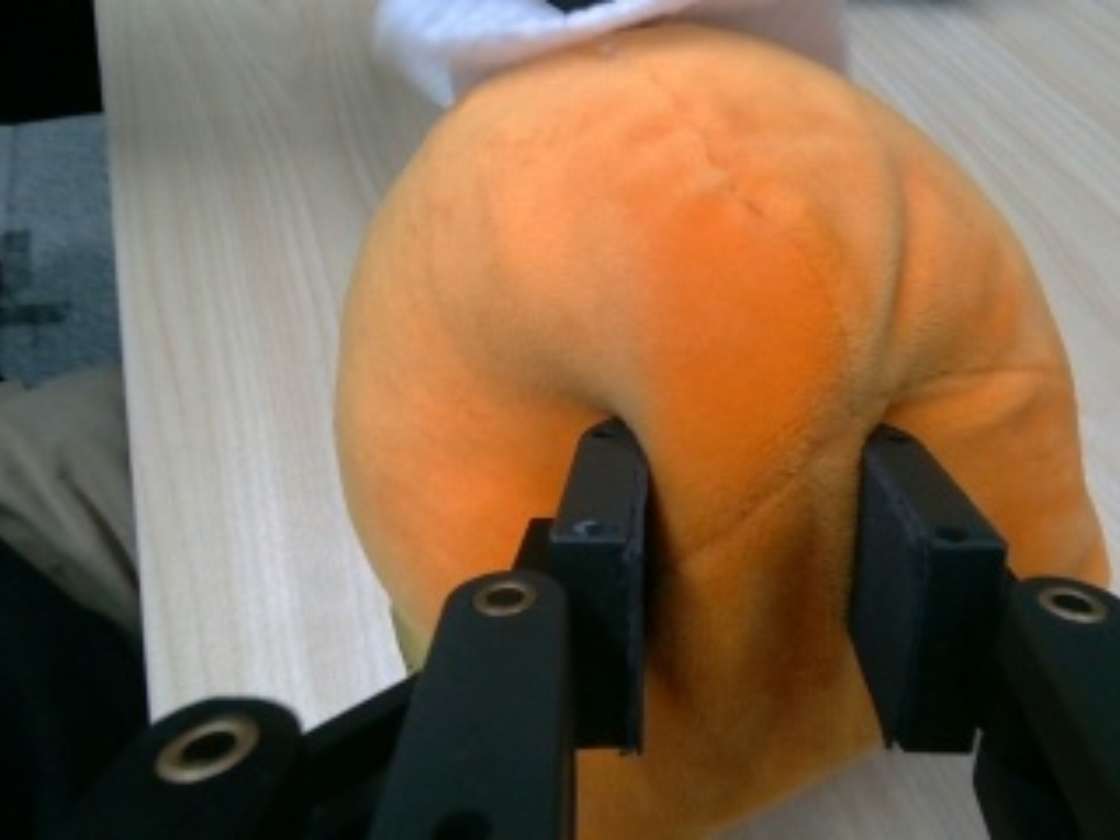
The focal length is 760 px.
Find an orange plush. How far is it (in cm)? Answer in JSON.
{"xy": [687, 253], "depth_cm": 8.7}
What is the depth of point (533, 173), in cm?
9.4
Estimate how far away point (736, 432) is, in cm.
8.7
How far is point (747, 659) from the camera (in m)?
0.092
